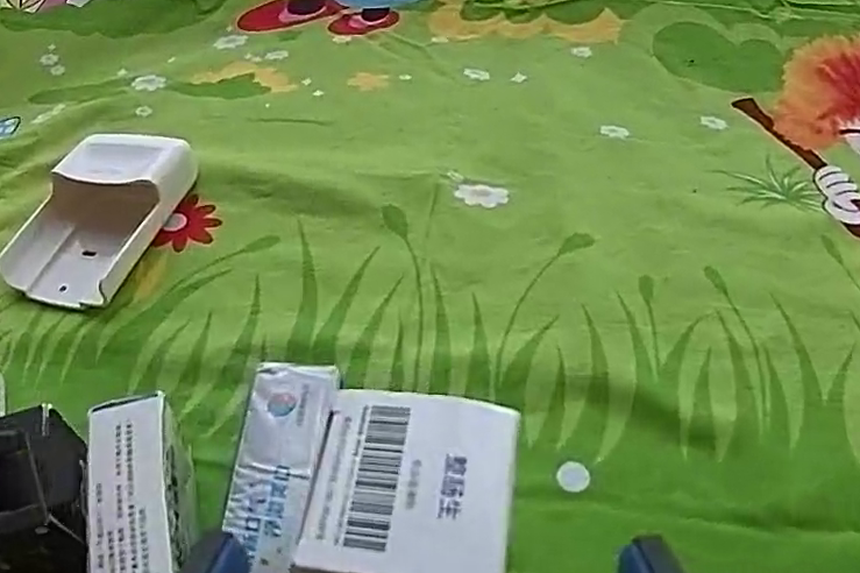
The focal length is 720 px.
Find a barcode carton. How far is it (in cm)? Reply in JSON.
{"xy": [412, 517], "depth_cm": 12.9}
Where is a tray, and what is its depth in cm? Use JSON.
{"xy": [98, 220], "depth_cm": 27.6}
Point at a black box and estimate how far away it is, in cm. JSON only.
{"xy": [62, 457], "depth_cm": 18.3}
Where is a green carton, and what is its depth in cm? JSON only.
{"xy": [278, 482], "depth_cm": 17.6}
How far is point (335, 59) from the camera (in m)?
0.354
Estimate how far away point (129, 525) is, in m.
0.170
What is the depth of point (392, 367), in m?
0.232
